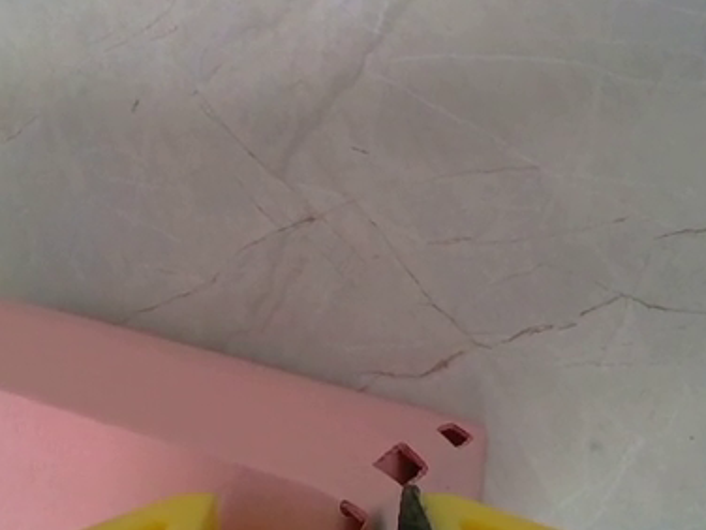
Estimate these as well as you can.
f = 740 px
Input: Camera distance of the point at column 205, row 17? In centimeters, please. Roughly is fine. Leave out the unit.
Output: 23
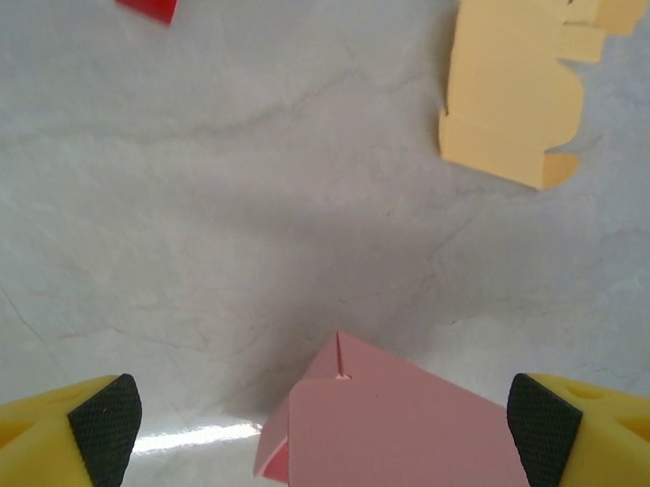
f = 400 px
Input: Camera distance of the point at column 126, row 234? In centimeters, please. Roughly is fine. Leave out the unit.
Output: 24
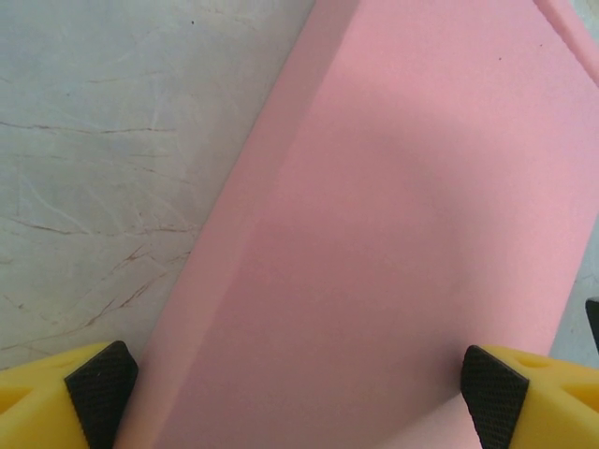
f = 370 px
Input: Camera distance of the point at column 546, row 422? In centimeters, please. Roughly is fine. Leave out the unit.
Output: 6
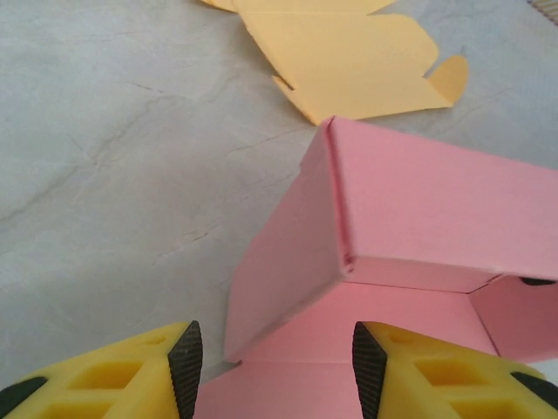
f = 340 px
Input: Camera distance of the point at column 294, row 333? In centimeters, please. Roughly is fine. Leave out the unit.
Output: 16
